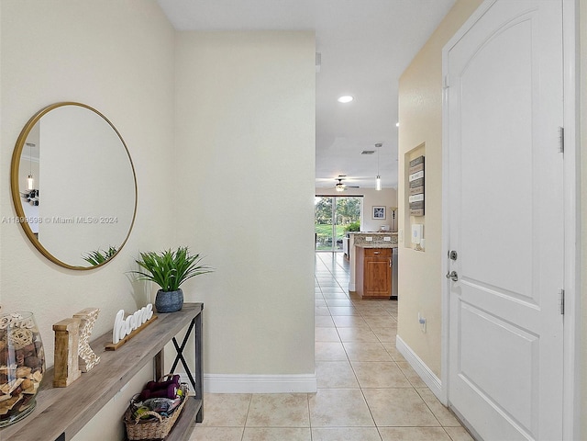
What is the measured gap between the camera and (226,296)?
2.34 metres

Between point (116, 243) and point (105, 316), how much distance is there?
343mm

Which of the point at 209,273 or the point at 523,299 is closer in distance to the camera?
the point at 523,299

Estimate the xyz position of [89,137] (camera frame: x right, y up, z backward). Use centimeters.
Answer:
(-87, 36, -139)

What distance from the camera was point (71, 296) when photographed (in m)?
1.29

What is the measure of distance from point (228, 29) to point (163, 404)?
242cm

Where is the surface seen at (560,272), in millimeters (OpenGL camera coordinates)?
(1038, -201, -1258)

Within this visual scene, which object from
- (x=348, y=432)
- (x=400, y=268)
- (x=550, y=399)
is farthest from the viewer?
(x=400, y=268)

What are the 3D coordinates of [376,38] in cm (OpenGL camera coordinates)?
(62, 136, -242)

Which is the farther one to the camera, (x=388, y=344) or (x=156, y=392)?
(x=388, y=344)

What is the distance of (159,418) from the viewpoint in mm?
1586

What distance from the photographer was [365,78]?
10.2ft

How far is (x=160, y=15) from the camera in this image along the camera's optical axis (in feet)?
6.85

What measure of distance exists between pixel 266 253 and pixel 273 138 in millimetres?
822

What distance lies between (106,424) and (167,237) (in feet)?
3.58

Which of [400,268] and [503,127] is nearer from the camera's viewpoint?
[503,127]

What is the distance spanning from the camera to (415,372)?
8.57 ft

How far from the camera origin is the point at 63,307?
1.25 m

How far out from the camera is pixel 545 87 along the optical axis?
133 centimetres

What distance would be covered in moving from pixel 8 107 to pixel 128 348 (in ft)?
3.13

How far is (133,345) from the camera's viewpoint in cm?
136

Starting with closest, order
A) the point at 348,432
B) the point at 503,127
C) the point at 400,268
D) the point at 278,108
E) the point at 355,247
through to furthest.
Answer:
the point at 503,127
the point at 348,432
the point at 278,108
the point at 400,268
the point at 355,247

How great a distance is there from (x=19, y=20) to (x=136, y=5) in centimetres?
91
